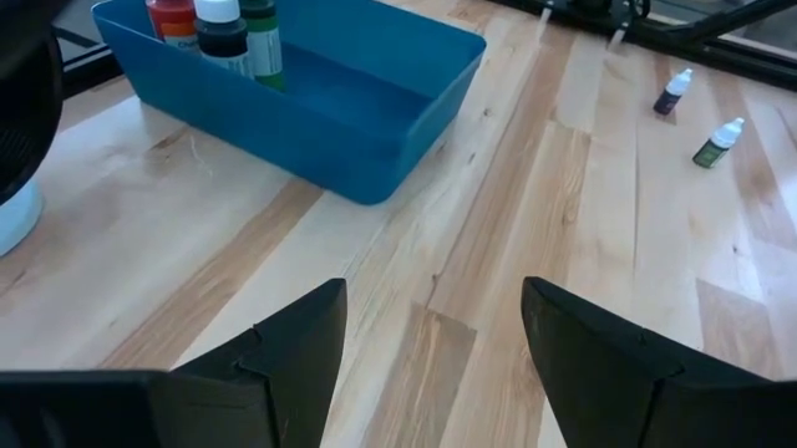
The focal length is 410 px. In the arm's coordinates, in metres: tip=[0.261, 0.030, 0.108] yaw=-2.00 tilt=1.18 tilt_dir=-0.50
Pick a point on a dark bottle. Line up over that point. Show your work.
Dark bottle: at (219, 23)
Where the gripper would land: (381, 445)
Gap right in the image ≈ -0.129 m
Gap up in the image ≈ 0.217 m
Image right, in the arm's axes = (cos(yaw), sin(yaw)) = (cos(-2.00), sin(-2.00)) = (-0.416, -0.909)
Image up, in the arm's axes = (-sin(yaw), cos(yaw)) = (0.909, -0.416)
Move = gap right × image right + gap up × image up = -0.129 × (-0.416, -0.909) + 0.217 × (0.909, -0.416) = (0.251, 0.027) m
Goal = tip + move = (0.261, 0.030) + (0.251, 0.027) = (0.512, 0.057) m
Length of the move = √(0.251² + 0.027²) = 0.252 m
Lined up before the move (within 0.02 m)? 0.252 ≥ 0.02, so no
